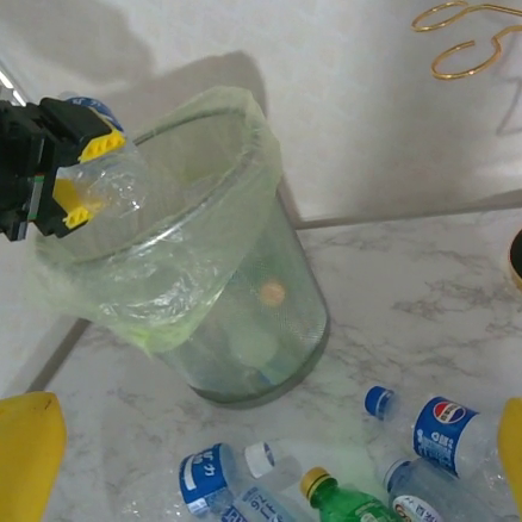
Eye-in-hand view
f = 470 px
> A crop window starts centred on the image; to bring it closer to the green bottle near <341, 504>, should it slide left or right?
Right.
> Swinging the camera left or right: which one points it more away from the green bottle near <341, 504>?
Left.
